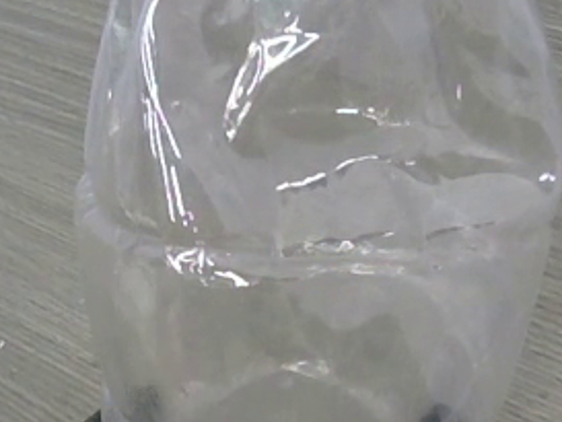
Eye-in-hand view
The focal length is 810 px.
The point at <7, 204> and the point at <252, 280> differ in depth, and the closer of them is the point at <252, 280>.
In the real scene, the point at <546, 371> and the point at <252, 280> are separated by 7.5 inches, point to point.
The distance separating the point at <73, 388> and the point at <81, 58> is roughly 6.8 inches.
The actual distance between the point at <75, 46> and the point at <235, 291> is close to 13.0 inches.
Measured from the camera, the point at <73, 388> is 11.7 inches away.
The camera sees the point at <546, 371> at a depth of 10.3 inches.
